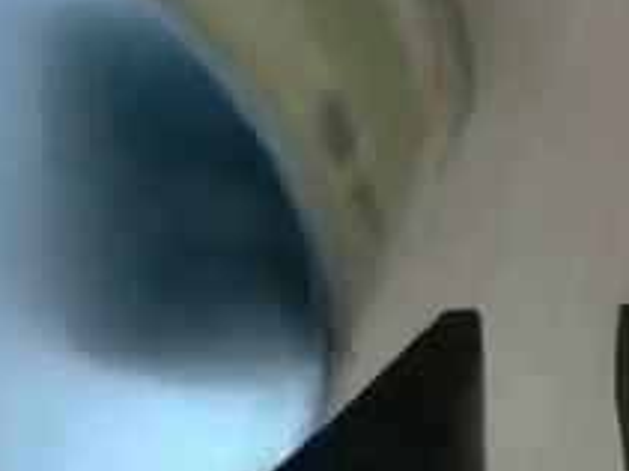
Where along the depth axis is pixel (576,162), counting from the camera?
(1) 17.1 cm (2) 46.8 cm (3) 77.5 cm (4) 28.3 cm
1
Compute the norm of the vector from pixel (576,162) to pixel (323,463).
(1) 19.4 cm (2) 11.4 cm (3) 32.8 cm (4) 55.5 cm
2
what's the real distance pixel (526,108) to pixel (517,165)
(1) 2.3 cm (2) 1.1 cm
2
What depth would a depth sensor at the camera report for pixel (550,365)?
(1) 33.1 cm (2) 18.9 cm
2
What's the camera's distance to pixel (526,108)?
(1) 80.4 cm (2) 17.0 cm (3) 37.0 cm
2
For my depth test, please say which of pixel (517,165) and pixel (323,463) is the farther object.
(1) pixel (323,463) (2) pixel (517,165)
2
